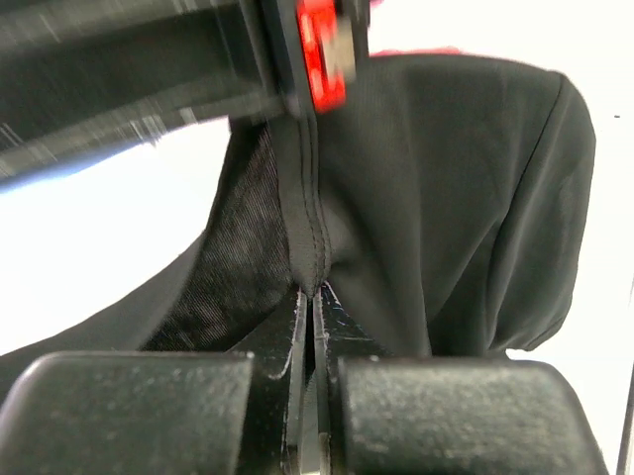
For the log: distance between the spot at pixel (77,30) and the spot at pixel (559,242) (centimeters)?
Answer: roughly 24.8 cm
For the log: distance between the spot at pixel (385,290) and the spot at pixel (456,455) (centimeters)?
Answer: roughly 14.3 cm
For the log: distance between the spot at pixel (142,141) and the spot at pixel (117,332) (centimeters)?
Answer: roughly 9.9 cm
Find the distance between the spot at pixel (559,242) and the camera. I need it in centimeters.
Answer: roughly 22.8 cm
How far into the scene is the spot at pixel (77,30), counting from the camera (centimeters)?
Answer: roughly 7.0 cm
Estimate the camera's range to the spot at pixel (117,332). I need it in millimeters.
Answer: roughly 153 mm
